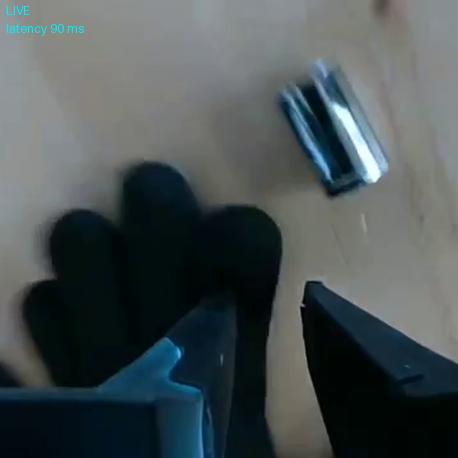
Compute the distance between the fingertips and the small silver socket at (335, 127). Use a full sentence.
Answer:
The fingertips are 2 inches from the small silver socket at (335, 127).
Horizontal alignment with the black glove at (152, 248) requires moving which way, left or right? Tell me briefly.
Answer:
The answer is left.
